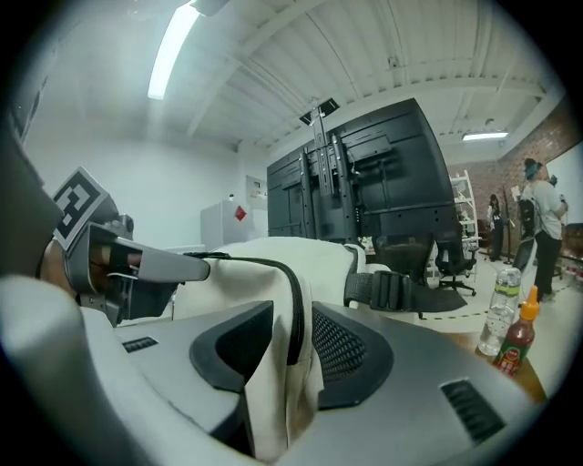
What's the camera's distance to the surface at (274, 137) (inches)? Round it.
94 inches

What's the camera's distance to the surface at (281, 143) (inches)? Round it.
96 inches

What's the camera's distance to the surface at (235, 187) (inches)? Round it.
88 inches

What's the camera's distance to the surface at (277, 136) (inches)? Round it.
93 inches

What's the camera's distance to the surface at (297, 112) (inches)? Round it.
71 inches

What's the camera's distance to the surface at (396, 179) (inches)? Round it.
20 inches

